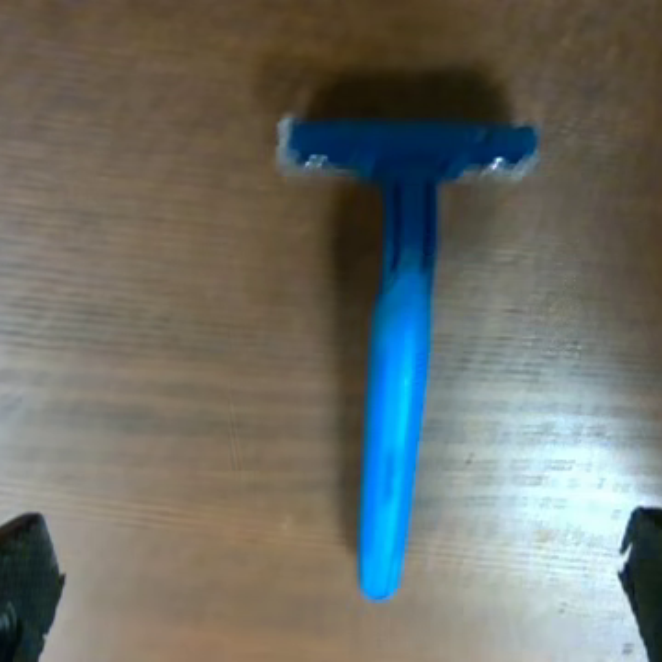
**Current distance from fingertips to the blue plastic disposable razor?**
1.4 in from the fingertips.

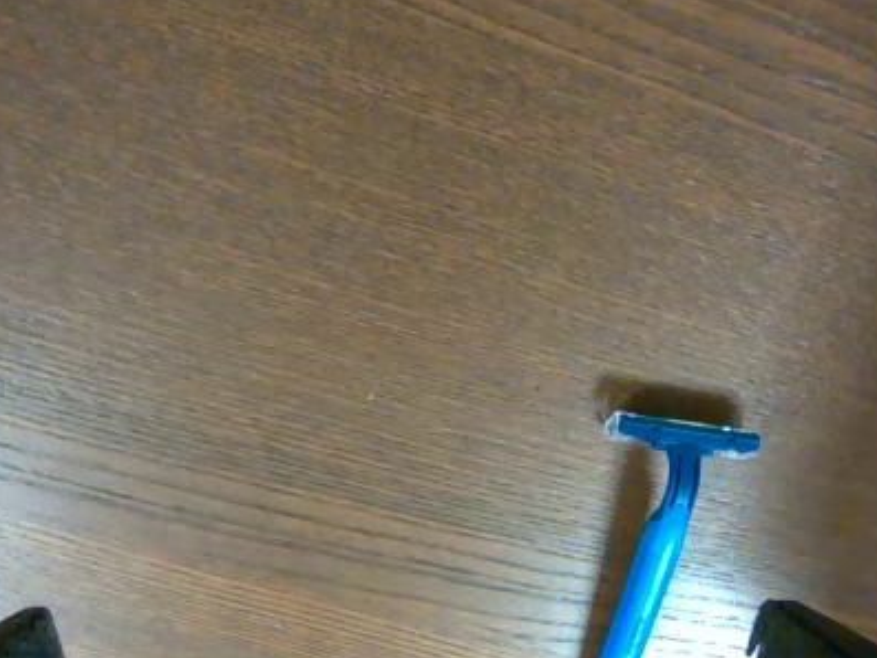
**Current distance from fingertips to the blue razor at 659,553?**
5.4 in from the fingertips.

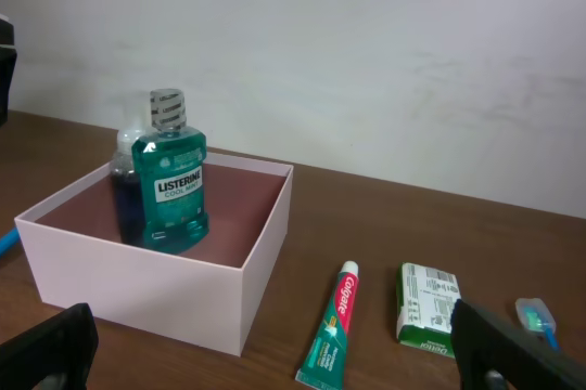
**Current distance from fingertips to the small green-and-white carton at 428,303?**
10.4 in from the fingertips.

